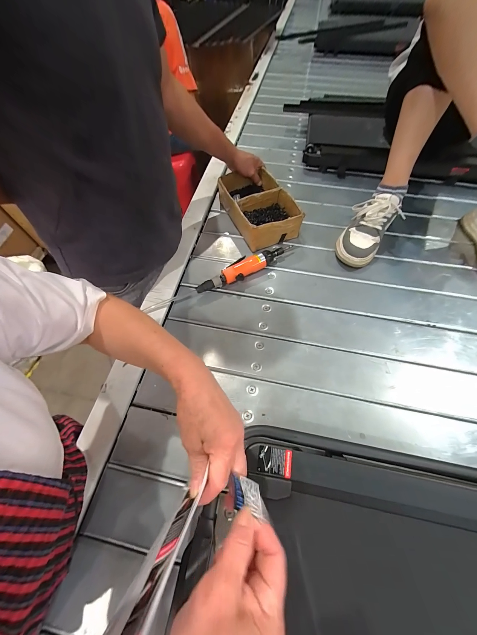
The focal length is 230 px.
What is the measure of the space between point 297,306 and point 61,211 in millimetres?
498

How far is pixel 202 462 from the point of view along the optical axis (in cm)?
23.1

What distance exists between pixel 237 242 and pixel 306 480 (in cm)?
60.7

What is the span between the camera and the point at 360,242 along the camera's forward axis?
0.609 m

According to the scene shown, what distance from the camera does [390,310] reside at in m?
0.566

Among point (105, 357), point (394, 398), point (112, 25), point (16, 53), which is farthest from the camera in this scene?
point (105, 357)

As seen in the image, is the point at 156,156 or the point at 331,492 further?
the point at 156,156

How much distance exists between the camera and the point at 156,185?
0.443 meters

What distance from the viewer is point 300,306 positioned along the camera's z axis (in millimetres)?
576

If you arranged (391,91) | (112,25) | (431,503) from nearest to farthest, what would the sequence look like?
(112,25)
(431,503)
(391,91)

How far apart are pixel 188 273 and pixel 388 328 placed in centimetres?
51.3

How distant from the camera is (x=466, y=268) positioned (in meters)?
0.648

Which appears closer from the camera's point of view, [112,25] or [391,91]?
[112,25]

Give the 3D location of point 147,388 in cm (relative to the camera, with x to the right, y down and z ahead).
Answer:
(-18.6, 14.5, 47.7)

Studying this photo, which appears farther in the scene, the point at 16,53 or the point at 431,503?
the point at 431,503

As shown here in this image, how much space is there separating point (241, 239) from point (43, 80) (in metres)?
0.505

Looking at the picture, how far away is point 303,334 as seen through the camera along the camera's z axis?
0.535 meters

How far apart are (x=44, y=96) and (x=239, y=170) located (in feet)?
1.810

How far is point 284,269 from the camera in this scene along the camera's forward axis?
63.4 cm

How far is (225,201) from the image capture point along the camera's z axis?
2.419ft

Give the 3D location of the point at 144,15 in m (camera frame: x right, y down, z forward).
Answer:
(-0.139, -0.446, 0.344)

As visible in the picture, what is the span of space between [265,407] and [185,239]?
1.696ft

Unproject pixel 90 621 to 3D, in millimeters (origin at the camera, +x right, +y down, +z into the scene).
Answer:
(-205, 422, 324)
